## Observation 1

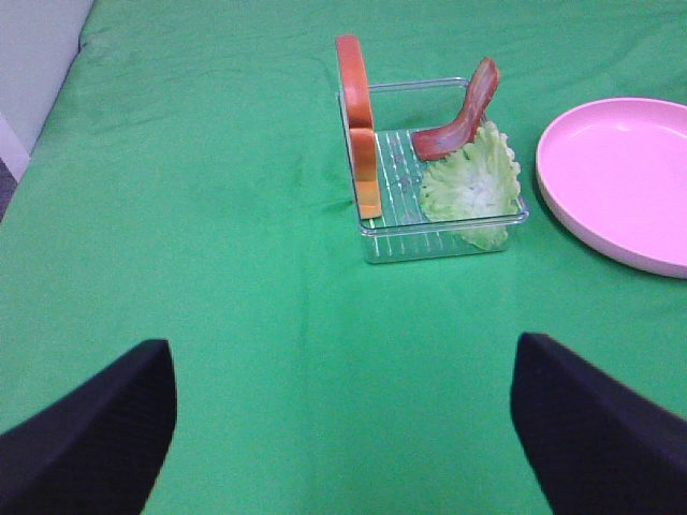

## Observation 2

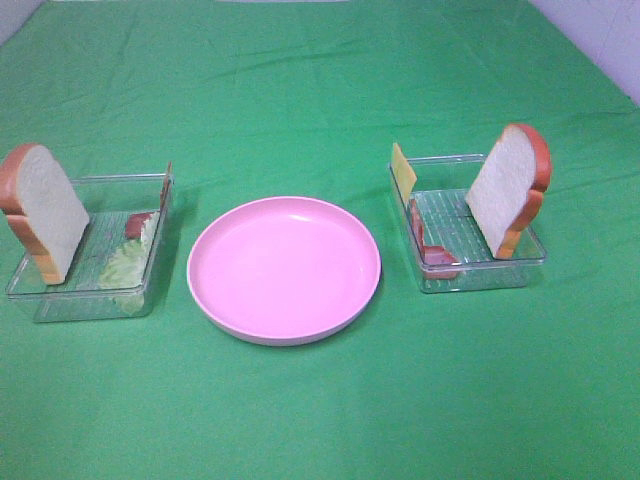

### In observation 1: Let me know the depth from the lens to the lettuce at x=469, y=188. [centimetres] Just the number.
48.5

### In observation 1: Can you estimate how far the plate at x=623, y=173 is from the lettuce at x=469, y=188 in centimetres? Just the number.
14.7

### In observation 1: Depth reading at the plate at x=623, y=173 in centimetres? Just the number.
49.8

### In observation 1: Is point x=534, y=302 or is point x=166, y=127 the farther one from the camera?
point x=166, y=127

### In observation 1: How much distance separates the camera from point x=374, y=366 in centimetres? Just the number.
38.2

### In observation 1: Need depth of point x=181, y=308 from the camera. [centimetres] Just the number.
41.8

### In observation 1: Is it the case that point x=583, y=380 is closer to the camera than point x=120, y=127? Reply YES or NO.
YES

